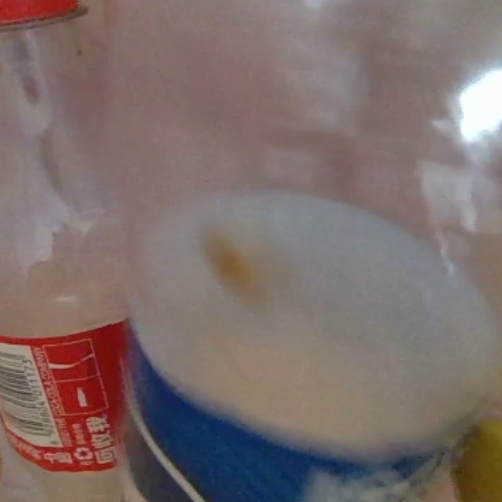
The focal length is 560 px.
Query: If the upright red-label bottle at <31, 287> were knocked straight sideways toward the closer of the photo's left and right edges, which edge would it head for, right or left?
Result: left
Query: Is this statement true or false: the upright red-label bottle at <31, 287> is not to the right of the blurred blue-label bottle at <301, 386>?
Result: true
Query: Suppose scene points in front of the lens get negative z values. Which object's z is the minimum of the two, the blurred blue-label bottle at <301, 386> or the upright red-label bottle at <31, 287>?
Result: the upright red-label bottle
